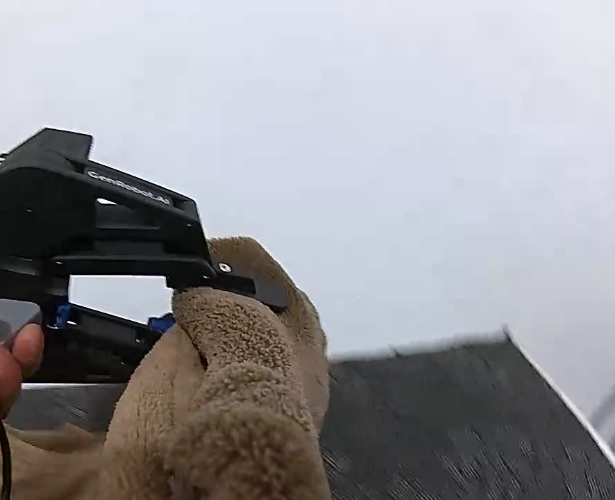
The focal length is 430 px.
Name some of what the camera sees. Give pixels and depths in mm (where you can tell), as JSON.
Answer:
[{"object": "garment", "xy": [228, 465]}, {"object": "dark tabletop", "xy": [499, 458], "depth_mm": 290}]

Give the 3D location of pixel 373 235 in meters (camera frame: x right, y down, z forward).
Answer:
(0.080, -0.020, 0.524)

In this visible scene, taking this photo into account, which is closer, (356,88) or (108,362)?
(108,362)

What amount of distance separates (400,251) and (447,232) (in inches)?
2.62

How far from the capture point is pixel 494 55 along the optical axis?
479 millimetres

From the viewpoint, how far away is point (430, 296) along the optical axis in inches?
21.55

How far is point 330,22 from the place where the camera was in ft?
1.515

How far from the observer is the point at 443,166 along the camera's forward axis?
50.5 cm

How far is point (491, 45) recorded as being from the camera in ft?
1.562

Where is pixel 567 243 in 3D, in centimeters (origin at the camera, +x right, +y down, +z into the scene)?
(37.2, -3.2, 53.3)

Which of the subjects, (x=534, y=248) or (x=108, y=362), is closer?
(x=108, y=362)

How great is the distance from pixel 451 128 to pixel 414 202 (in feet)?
0.350

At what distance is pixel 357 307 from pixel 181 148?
0.957ft

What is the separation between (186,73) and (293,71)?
4.80 inches

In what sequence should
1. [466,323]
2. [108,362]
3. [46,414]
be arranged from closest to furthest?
[108,362]
[46,414]
[466,323]

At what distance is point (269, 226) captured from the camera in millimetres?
514

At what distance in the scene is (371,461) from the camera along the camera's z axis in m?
0.307

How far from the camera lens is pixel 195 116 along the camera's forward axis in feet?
1.565
